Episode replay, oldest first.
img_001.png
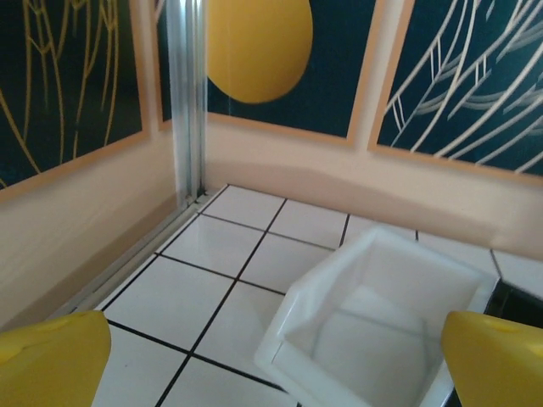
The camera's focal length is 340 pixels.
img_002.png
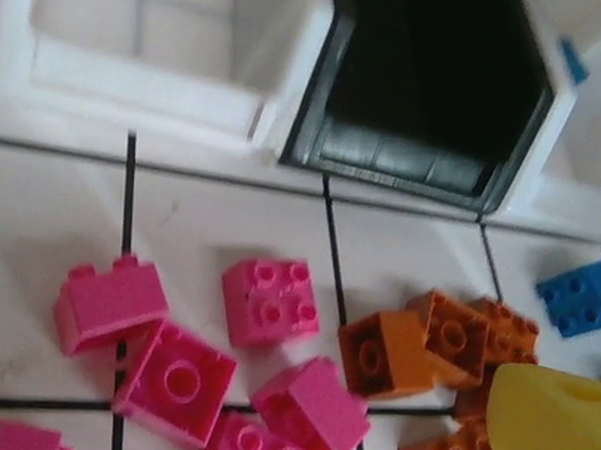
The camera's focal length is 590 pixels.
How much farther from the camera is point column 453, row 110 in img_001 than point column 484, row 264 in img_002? 8.0 centimetres
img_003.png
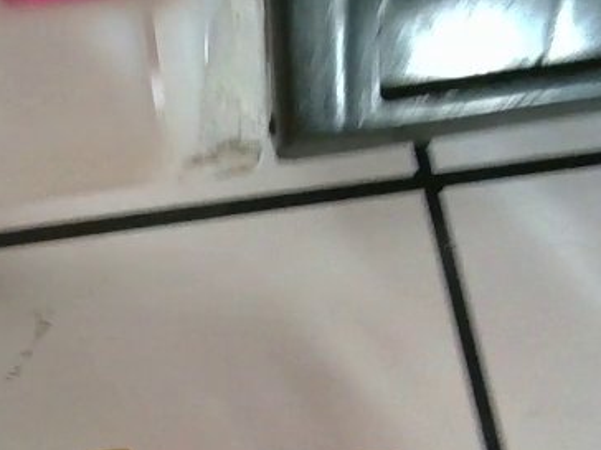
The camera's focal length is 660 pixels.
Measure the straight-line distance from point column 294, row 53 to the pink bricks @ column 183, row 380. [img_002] 13.2 centimetres
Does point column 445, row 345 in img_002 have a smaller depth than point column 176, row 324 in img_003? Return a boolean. false
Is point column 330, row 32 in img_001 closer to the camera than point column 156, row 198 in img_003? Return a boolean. false
